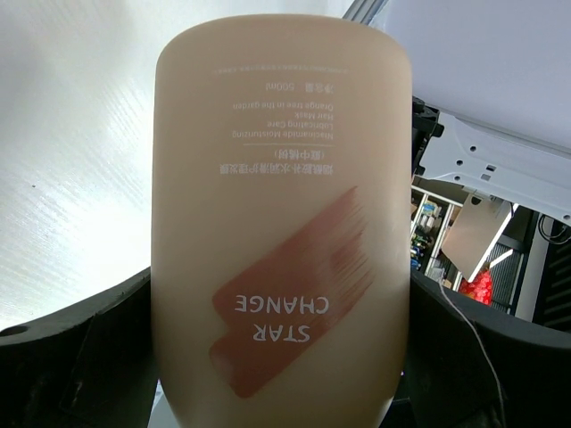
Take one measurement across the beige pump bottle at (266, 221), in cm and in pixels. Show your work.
Real span ≈ 7.6 cm
Edge pixels: (153, 220), (409, 223)
Apparent span = sqrt((409 - 153)^2 + (223 - 220)^2) = 256 px
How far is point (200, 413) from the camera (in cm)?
9.3
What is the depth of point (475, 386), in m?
0.074
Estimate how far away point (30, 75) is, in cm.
13.1
